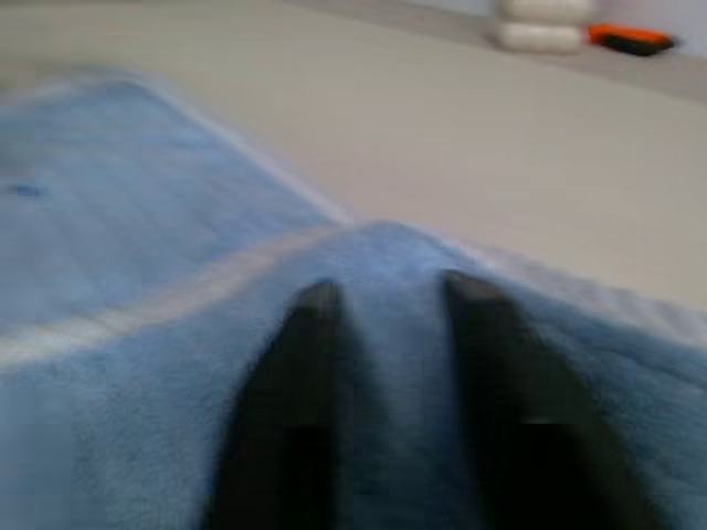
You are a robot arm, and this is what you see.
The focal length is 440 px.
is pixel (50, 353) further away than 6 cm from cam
yes
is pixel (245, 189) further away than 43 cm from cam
no
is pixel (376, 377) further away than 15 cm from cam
no
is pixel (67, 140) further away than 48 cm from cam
no
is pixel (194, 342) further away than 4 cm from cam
yes
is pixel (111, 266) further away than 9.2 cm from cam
yes
